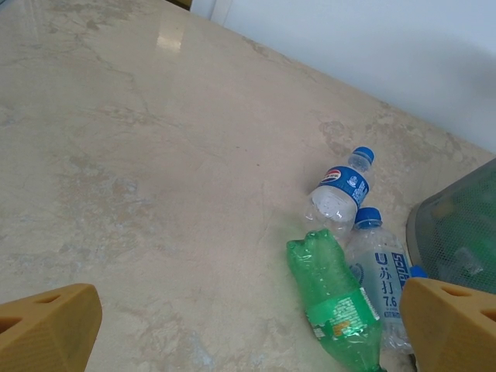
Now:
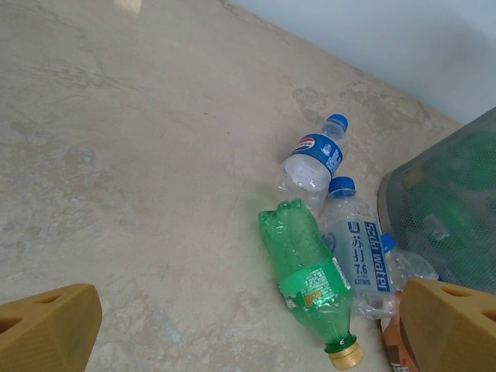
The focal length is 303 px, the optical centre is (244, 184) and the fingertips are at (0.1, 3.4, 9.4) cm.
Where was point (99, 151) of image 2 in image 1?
[142, 182]
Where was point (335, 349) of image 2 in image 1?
out of view
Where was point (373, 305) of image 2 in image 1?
[405, 339]
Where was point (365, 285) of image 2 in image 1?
[395, 318]
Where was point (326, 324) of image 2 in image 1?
[355, 355]
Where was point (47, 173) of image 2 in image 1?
[97, 201]
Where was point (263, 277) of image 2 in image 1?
[291, 305]
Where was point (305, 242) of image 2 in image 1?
[333, 271]
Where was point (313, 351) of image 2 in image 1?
out of view
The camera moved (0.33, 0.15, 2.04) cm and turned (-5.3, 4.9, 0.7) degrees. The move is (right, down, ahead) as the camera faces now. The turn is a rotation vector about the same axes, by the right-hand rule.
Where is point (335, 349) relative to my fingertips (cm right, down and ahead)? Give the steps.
In image 1: out of view, so can't triangulate
Estimated depth ≈ 27.2 cm
Right of the camera ≈ 8.2 cm
Down from the camera ≈ 15.1 cm
From the fingertips = (right, down, depth) − fingertips = (8.2, 15.1, 27.2) − (0.1, 3.4, 9.4) = (8.1, 11.7, 17.8) cm
Between the fingers? no
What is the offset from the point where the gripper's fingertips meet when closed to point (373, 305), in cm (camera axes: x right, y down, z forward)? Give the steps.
In image 1: (405, 339)
Lens distortion: small
With the camera's turn undone = (405, 339) rotated by (5.3, -4.9, -0.7) degrees = (369, 298)
Shift in y = 298 − 305 = -7 px, too small to triangulate
Estimated depth ≈ 29.1 cm
Right of the camera ≈ 12.5 cm
Down from the camera ≈ 11.8 cm
From the fingertips = (right, down, depth) − fingertips = (12.5, 11.8, 29.1) − (0.1, 3.4, 9.4) = (12.4, 8.4, 19.7) cm
Between the fingers? no
